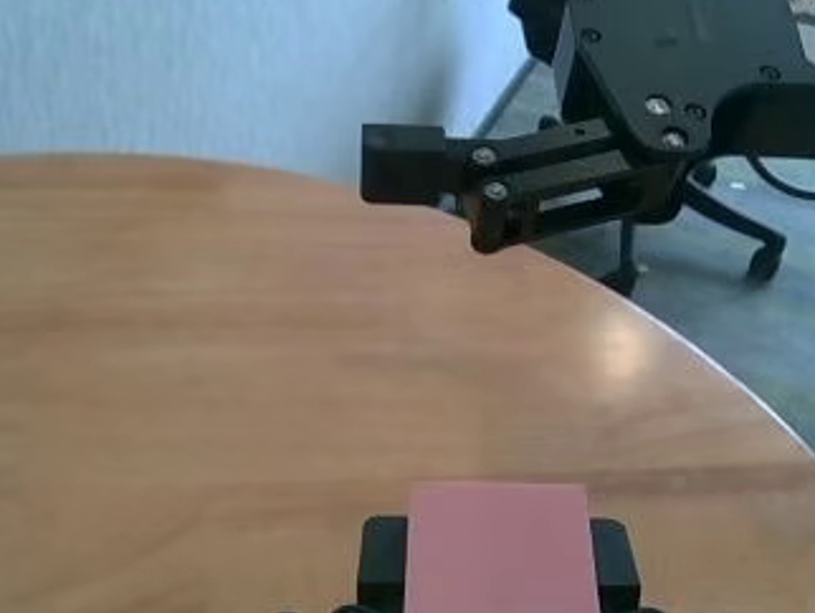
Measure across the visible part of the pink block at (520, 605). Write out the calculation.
Physical size ≈ 2.8 cm
Endpoints: (406, 605), (598, 605)
Apparent size = 598 - 406 = 192 px
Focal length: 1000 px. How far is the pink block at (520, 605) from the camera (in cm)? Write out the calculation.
Distance from the camera = focal length * physical size / apparent size = 1000 * 2.8 / 192 = 14.6 cm
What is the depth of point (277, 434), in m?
0.366
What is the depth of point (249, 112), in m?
1.050
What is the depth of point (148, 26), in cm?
81.5
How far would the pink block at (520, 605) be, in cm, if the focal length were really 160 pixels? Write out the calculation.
Distance from the camera = focal length * physical size / apparent size = 160 * 2.8 / 192 = 2.3 cm
